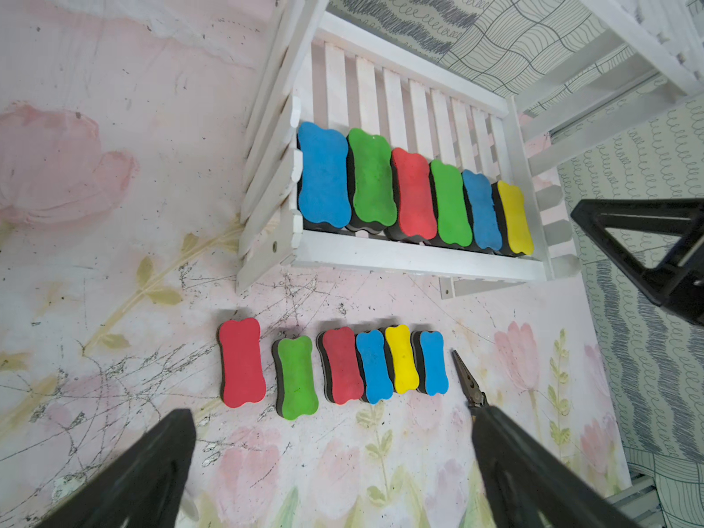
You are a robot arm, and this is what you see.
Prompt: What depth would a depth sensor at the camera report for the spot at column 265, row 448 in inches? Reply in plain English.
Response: Looks like 11.0in.

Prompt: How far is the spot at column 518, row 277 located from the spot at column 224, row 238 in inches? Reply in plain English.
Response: Straight line: 11.7in.

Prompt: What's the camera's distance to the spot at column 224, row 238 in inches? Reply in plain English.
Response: The spot at column 224, row 238 sits about 11.9in away.

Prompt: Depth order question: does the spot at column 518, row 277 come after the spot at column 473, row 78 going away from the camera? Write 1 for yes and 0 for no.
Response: 0

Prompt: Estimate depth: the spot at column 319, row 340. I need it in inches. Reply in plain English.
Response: Roughly 12.5in.

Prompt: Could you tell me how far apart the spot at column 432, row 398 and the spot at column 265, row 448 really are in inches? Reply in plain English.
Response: The distance is about 8.4in.

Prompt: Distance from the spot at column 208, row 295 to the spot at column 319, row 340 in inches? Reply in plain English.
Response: Straight line: 4.8in.

